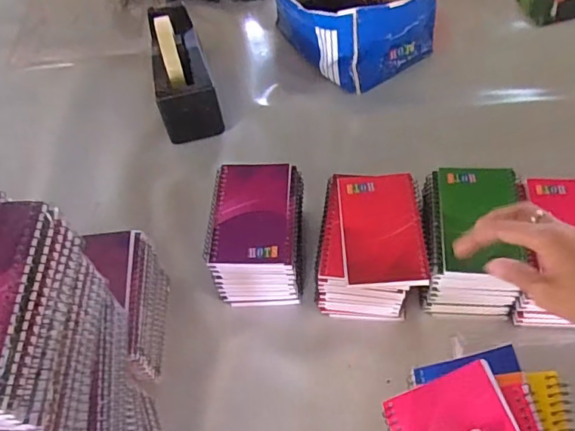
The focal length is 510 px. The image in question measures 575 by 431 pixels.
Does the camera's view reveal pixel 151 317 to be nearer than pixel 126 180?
Yes

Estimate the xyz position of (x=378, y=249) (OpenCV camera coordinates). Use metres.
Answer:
(0.091, 0.034, 0.509)

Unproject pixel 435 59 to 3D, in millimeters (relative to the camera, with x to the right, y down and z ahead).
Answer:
(224, -235, 784)

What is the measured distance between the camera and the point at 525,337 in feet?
1.767

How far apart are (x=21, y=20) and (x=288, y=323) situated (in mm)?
671

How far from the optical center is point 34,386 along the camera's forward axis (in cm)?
30.6

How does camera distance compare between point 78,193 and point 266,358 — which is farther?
point 78,193

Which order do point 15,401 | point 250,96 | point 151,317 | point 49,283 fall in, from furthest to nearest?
point 250,96, point 151,317, point 49,283, point 15,401

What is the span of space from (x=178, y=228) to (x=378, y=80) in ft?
1.175

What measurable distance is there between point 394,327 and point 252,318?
159 mm

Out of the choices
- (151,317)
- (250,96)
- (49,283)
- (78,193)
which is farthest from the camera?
(250,96)

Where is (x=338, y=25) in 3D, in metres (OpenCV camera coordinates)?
(0.065, -0.242, 0.668)

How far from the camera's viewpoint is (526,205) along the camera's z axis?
1.381ft

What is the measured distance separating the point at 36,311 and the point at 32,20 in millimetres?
701

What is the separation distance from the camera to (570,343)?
518 mm

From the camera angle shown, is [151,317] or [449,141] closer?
[151,317]

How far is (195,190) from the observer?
2.211 feet

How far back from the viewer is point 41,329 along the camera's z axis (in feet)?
1.039

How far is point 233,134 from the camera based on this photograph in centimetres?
71.1

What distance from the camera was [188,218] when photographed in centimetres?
64.8

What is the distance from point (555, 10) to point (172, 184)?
63.7 centimetres

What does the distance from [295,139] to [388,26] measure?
0.621 ft

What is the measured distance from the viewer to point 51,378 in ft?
1.066
